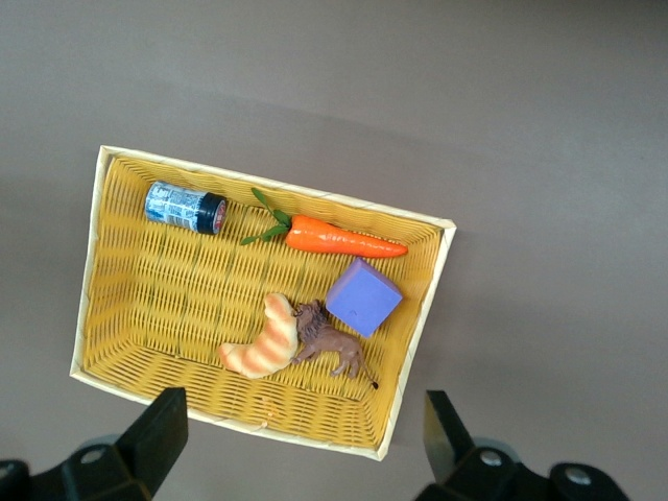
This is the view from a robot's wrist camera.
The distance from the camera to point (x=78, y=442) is 55 centimetres.
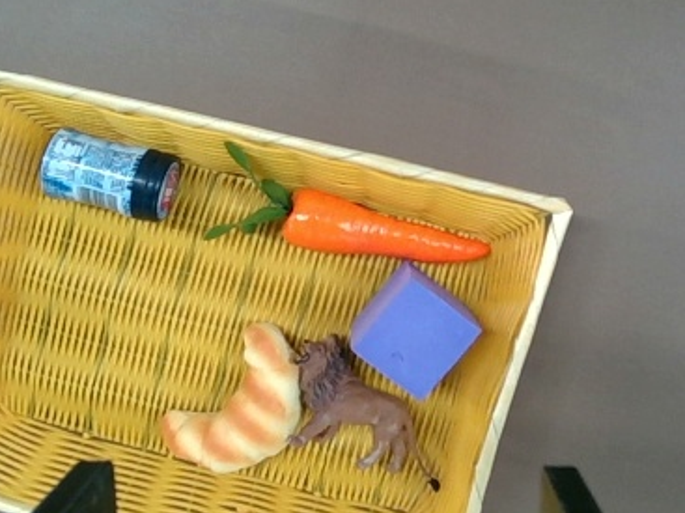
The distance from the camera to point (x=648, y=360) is 52 centimetres.
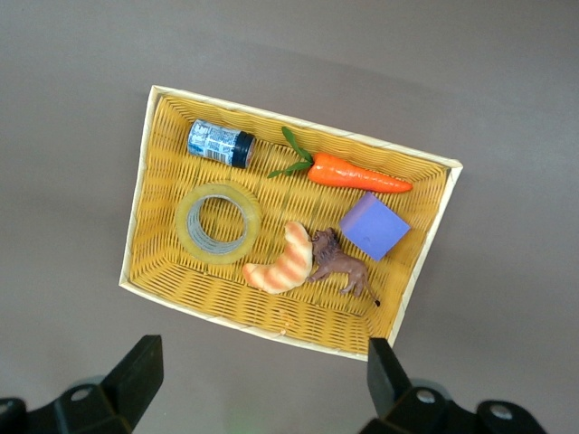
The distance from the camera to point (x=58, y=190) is 52 centimetres.
